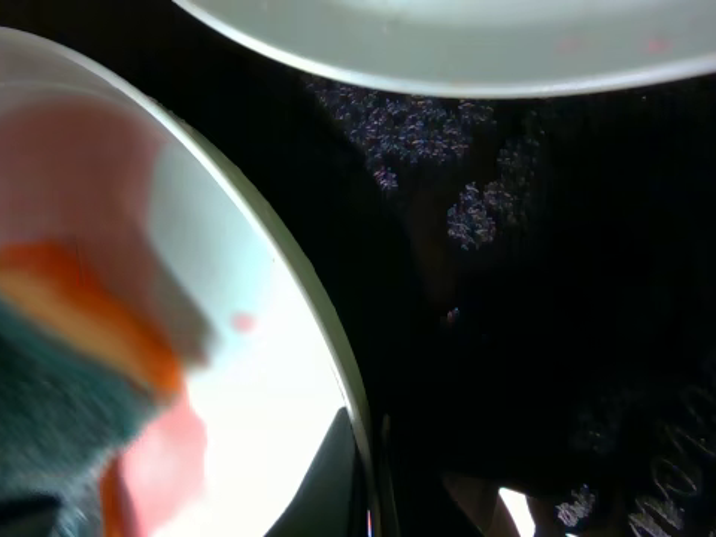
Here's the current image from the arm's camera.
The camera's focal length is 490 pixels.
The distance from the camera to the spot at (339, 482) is 7 centimetres.
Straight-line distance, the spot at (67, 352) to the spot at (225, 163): 5 centimetres.
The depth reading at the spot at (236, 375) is 11 centimetres.
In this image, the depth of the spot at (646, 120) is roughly 7 centimetres.
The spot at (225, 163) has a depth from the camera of 10 centimetres.
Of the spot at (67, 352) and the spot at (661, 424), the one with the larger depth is the spot at (67, 352).
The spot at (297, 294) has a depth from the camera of 10 centimetres.
